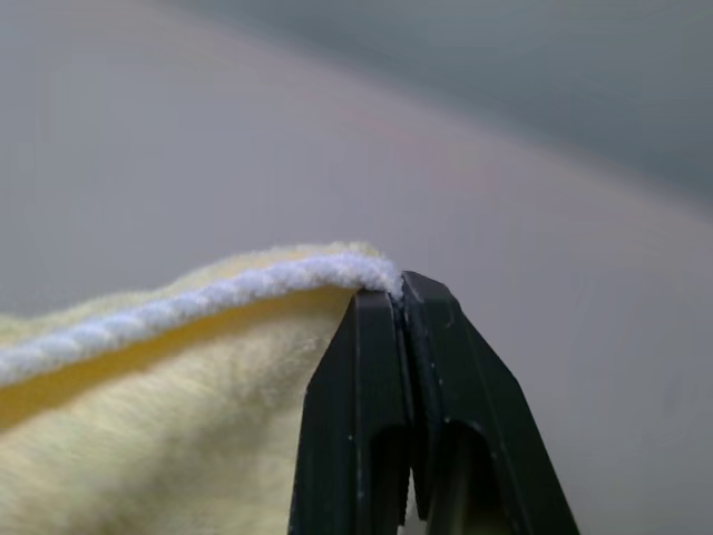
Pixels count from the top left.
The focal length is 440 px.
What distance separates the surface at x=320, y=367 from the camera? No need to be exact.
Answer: Seen from the camera, the surface at x=320, y=367 lies at a depth of 7 cm.
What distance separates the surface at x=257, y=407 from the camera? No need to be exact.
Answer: Seen from the camera, the surface at x=257, y=407 lies at a depth of 10 cm.
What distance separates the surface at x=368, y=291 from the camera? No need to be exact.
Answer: Seen from the camera, the surface at x=368, y=291 lies at a depth of 9 cm.
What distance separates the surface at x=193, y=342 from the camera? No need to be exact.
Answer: Seen from the camera, the surface at x=193, y=342 lies at a depth of 9 cm.
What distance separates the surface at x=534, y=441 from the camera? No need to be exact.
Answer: Seen from the camera, the surface at x=534, y=441 lies at a depth of 6 cm.
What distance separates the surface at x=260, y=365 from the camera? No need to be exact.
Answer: Seen from the camera, the surface at x=260, y=365 lies at a depth of 9 cm.
